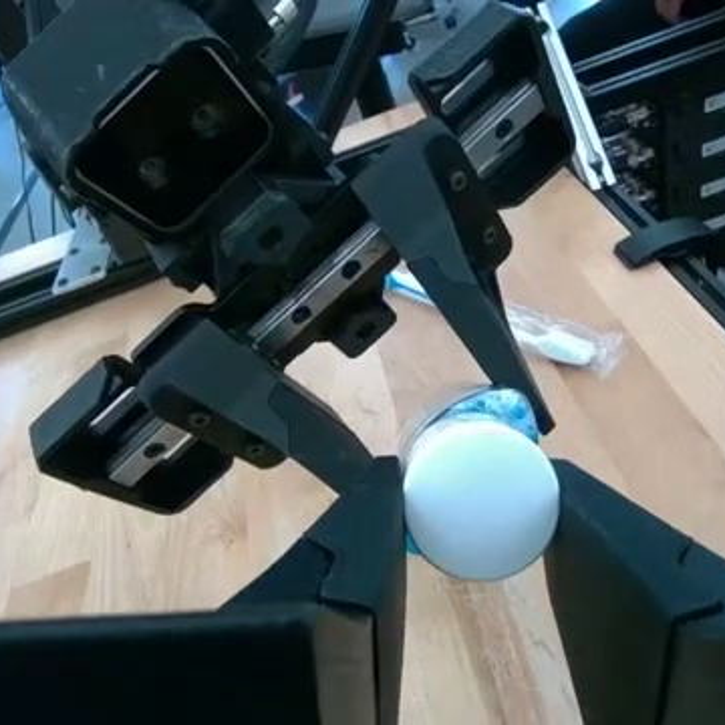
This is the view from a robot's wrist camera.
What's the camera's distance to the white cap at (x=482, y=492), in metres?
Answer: about 0.089 m
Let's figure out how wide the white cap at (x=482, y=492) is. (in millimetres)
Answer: about 21 mm
